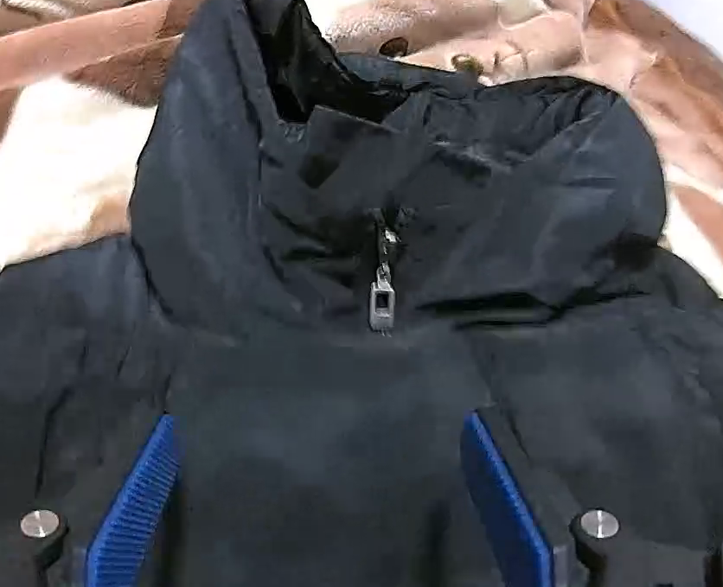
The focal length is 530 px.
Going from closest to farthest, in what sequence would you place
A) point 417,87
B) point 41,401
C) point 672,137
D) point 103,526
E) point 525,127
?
point 103,526
point 41,401
point 525,127
point 417,87
point 672,137

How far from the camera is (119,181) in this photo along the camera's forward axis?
11.93 inches

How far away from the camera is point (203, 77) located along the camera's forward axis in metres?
0.275

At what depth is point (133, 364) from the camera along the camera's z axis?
0.177 meters

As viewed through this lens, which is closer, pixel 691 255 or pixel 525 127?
pixel 525 127

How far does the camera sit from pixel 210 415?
0.162m

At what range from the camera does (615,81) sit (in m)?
0.564

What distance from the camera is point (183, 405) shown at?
0.164 m

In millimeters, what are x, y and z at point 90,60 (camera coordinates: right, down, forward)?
(-218, -190, 363)

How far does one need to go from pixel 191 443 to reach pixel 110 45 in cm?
38.0

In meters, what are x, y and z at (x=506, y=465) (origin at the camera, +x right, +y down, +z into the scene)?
(0.028, 0.033, 0.095)

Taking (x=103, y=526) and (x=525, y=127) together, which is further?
(x=525, y=127)

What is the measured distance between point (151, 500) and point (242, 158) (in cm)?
19.4

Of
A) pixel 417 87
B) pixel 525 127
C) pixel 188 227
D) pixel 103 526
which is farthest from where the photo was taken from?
pixel 417 87

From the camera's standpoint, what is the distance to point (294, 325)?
0.223 metres

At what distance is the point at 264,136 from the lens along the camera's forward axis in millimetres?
255

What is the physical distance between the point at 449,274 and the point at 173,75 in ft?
0.649

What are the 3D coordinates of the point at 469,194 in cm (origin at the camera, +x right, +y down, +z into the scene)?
(5.2, -4.7, 24.9)

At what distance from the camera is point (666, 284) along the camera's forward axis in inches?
10.58

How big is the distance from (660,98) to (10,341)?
2.236 ft

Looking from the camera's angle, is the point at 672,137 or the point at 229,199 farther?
the point at 672,137

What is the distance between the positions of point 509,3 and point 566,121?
0.301 m

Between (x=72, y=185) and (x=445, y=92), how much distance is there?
0.258m
